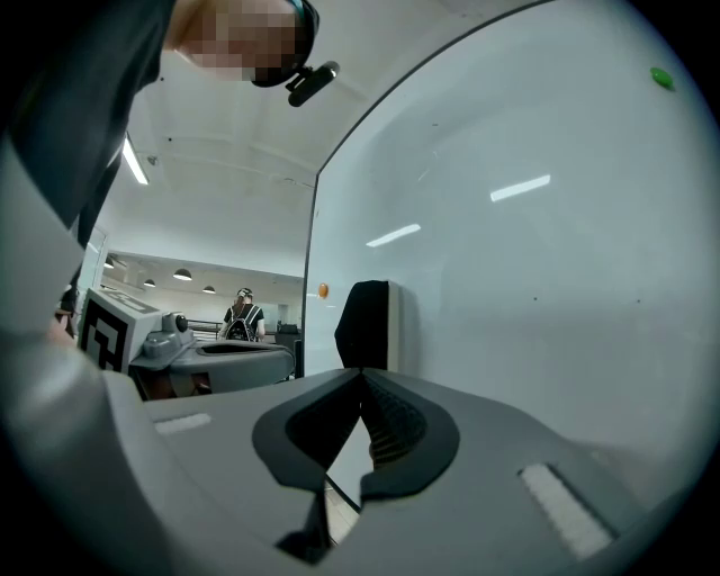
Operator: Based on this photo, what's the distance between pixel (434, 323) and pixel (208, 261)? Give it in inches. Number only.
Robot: 172.8
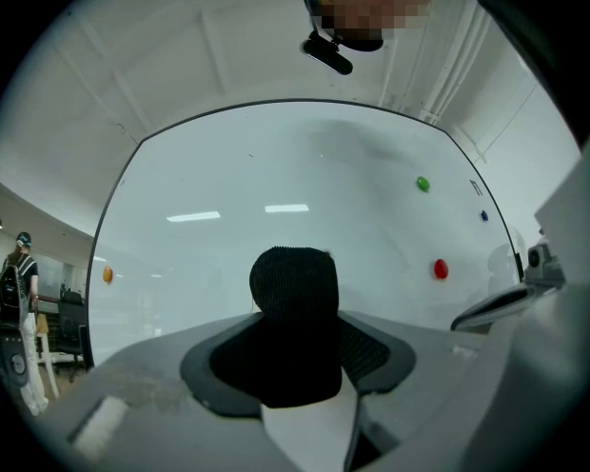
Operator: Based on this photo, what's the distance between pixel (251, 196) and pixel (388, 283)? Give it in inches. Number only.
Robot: 8.2
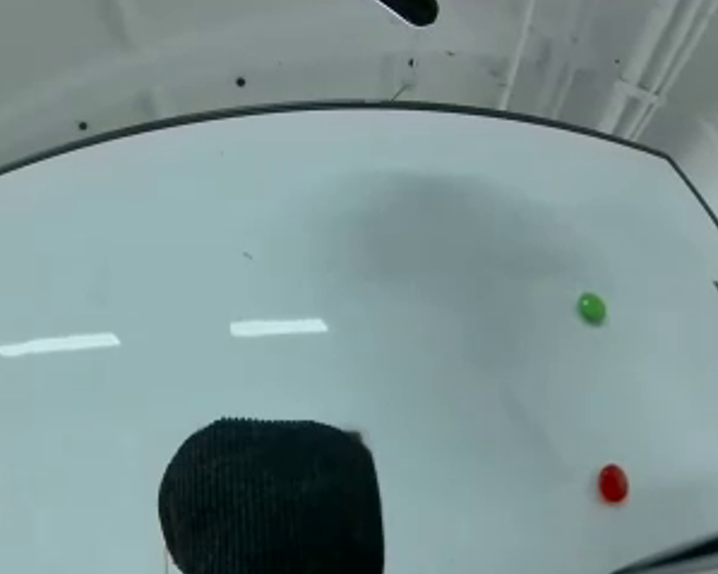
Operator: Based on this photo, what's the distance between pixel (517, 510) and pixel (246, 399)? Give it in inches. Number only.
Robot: 8.2
